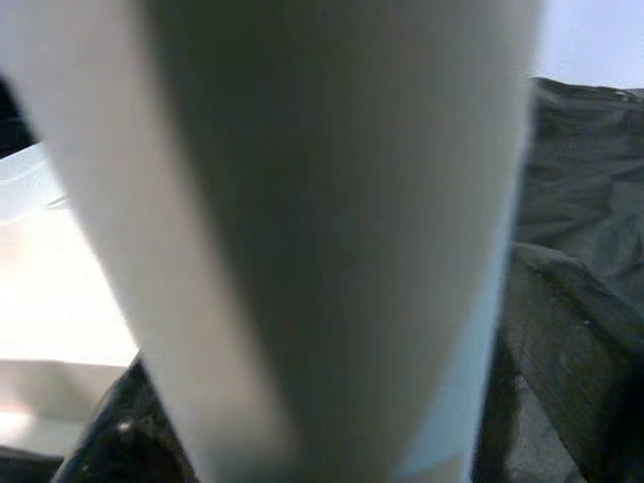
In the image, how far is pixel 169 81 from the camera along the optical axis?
76 millimetres

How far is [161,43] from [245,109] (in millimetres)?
18

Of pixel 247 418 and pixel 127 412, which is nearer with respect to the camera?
pixel 127 412

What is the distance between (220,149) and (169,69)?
17 mm

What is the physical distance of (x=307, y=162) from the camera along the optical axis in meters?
0.09

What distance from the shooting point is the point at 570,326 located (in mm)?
65

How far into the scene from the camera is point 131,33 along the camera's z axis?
73 millimetres

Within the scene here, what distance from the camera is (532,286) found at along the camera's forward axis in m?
0.07

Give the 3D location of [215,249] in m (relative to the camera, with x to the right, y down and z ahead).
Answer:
(-0.026, 0.003, 0.097)

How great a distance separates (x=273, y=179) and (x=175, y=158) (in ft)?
0.07

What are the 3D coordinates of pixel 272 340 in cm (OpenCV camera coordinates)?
(-1.2, 2.4, 9.5)

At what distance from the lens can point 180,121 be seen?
0.08m

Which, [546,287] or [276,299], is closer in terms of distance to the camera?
[546,287]

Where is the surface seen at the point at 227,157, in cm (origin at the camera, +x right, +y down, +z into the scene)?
(-2.0, -1.7, 8.6)

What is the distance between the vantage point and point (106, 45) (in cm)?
7.5

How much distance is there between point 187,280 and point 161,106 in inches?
1.43

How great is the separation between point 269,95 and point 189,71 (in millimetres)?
15

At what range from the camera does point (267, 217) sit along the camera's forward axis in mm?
94

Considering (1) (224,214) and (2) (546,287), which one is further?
(1) (224,214)

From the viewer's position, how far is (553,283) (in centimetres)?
7.0
